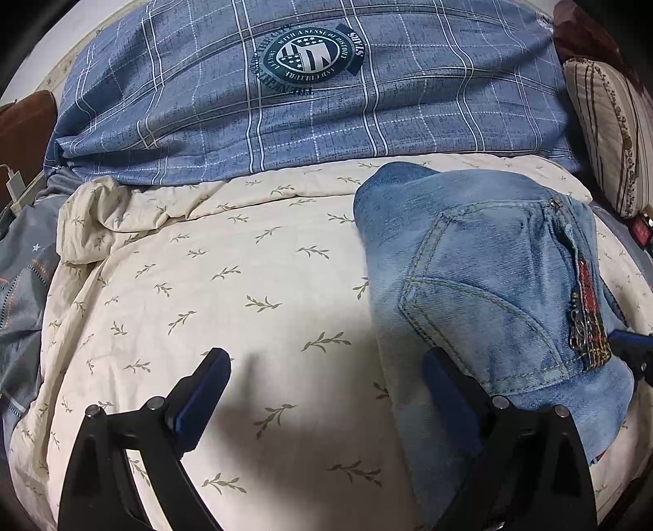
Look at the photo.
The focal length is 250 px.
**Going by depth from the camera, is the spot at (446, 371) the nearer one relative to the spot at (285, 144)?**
yes

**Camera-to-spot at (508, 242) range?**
99 mm

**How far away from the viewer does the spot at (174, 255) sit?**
221 mm

